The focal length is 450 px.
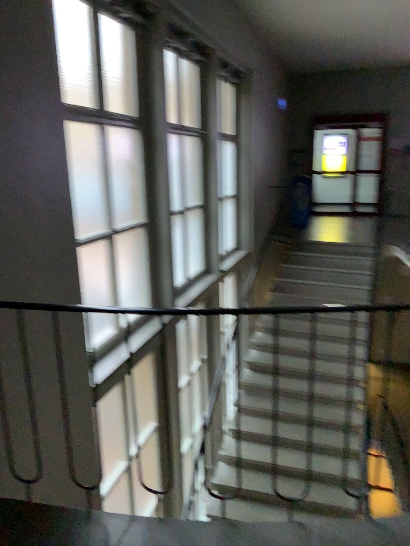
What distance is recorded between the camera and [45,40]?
7.66 feet

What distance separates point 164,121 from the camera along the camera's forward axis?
13.2 feet

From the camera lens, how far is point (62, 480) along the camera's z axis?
8.77ft

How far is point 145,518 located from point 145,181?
9.69 feet

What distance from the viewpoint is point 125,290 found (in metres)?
4.36

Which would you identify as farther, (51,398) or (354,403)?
(51,398)

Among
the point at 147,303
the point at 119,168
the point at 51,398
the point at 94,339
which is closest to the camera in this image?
the point at 51,398

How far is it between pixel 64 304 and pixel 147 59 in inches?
107

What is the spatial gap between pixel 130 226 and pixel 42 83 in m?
1.98

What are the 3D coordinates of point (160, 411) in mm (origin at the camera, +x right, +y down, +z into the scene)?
(-435, 1432, 4496)

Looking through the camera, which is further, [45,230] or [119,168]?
[119,168]

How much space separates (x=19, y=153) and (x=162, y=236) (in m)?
2.14

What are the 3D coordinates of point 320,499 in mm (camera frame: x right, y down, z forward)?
(481, 961, 1881)

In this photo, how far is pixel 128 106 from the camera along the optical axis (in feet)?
12.5

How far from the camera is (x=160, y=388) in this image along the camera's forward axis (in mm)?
4484

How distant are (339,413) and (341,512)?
1.40 feet

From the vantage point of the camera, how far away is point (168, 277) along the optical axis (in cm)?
435

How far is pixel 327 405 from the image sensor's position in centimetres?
180

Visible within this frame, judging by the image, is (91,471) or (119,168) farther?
(119,168)

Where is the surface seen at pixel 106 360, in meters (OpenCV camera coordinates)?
(-0.73, 0.70, 3.42)

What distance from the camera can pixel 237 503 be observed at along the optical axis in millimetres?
1892

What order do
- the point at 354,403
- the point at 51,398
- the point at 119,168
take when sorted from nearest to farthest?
the point at 354,403, the point at 51,398, the point at 119,168

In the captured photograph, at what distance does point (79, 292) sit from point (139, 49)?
2.23 meters
